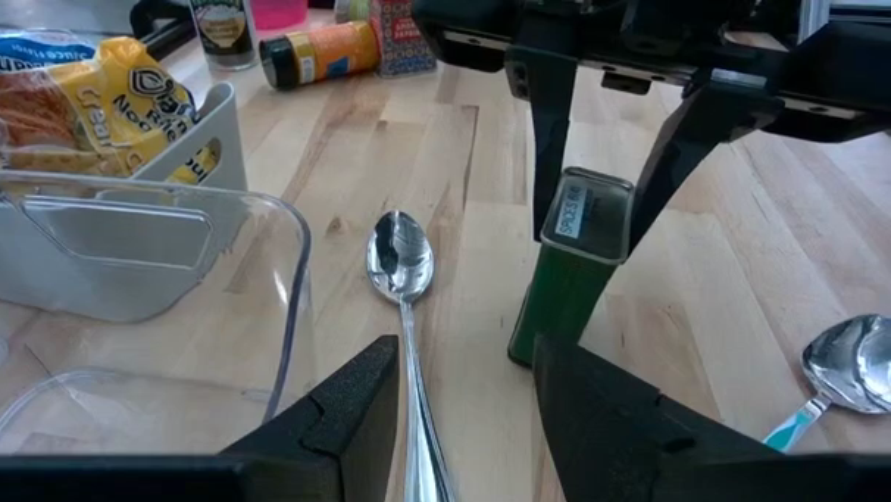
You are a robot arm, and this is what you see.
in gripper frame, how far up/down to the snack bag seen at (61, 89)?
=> Up by 0.059 m
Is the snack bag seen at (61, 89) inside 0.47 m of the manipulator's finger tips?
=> Yes
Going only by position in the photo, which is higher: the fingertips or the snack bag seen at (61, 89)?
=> The snack bag seen at (61, 89)
